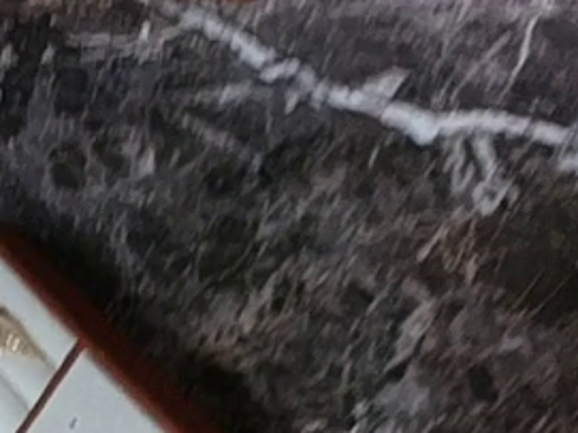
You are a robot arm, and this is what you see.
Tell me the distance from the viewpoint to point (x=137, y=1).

Point (x=137, y=1) sits about 237 millimetres away.

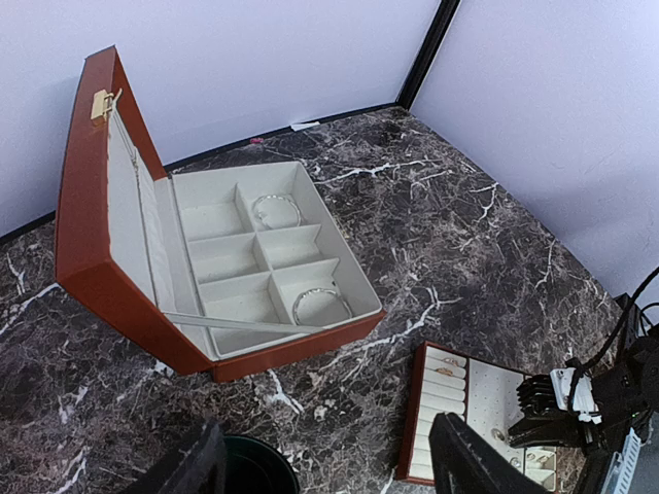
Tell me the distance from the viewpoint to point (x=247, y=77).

Point (x=247, y=77) sits about 482 millimetres away.

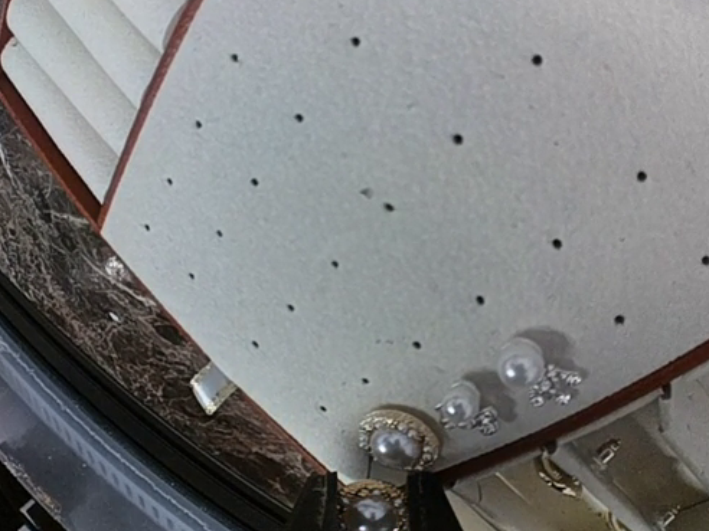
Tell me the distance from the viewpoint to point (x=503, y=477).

Point (x=503, y=477) sits about 108 millimetres away.

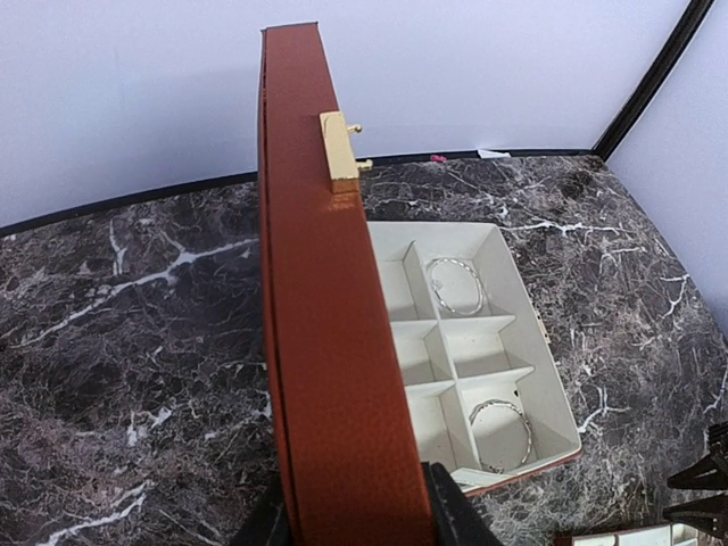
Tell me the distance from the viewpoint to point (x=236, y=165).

Point (x=236, y=165) sits about 423 millimetres away.

